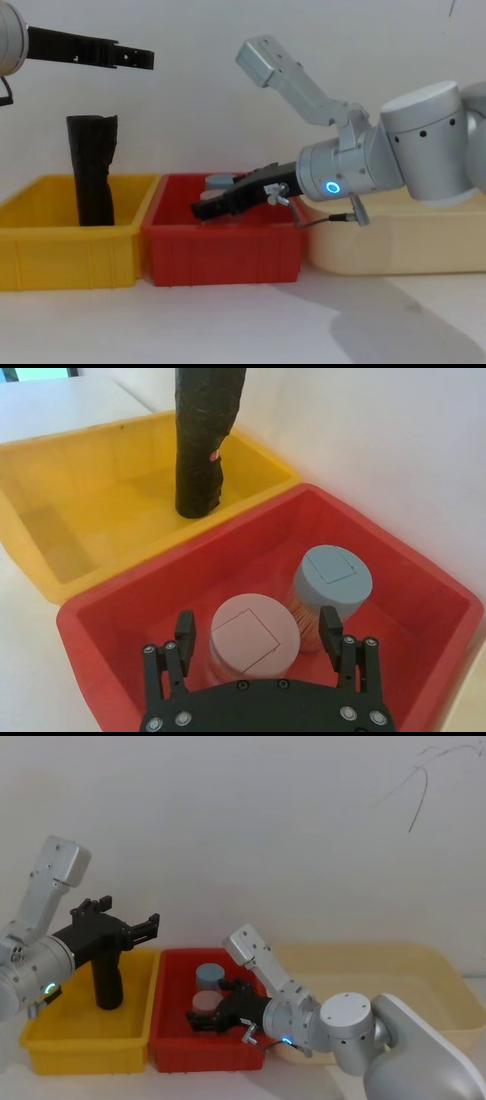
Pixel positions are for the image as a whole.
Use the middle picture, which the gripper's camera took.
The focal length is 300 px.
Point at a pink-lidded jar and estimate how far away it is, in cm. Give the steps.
Pixel: (248, 642)
Edge pixels: (217, 610), (293, 661)
Apparent size = √((293 - 217)² + (661 - 610)²) = 92 px
True size ≈ 4.8 cm
Distance from the camera = focal length × true size / apparent size = 300 × 4.8 / 92 = 15.7 cm
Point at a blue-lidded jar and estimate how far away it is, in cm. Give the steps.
Pixel: (333, 579)
Edge pixels: (295, 572), (346, 619)
Apparent size = √((346 - 295)² + (619 - 572)²) = 69 px
True size ≈ 4.6 cm
Distance from the camera = focal length × true size / apparent size = 300 × 4.6 / 69 = 20.0 cm
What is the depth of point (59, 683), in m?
0.21
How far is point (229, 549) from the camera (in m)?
0.25
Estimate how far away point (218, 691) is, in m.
0.11
